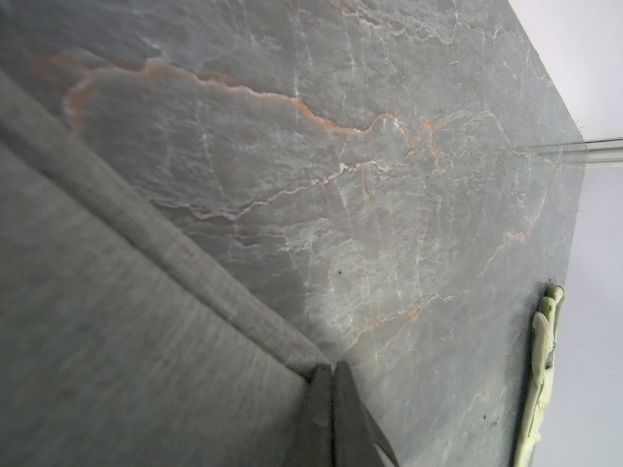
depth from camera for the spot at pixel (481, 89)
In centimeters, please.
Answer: 16.2
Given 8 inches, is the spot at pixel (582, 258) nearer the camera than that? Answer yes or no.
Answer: No.
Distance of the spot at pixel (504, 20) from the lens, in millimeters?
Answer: 170
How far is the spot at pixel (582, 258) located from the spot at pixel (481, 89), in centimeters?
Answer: 46.0
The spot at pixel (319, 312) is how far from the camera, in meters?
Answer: 0.108
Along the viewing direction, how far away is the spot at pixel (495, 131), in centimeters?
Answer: 18.3
